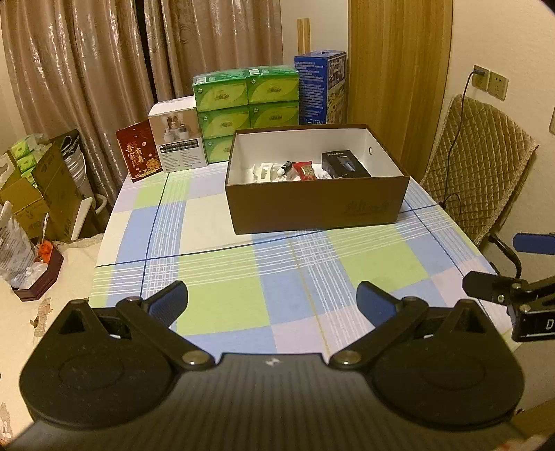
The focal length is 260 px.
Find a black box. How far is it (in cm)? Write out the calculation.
Location: (340, 163)
Edges: (321, 164), (361, 163)
Apparent span = sqrt((361 - 321)^2 + (164 - 163)^2) = 40 px
Actual span ≈ 10.2 cm
Depth = focal length * actual span / apparent span = 260 * 10.2 / 40 = 66.3 cm
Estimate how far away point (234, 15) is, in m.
1.087
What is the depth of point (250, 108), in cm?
63.4
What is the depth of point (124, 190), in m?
0.663
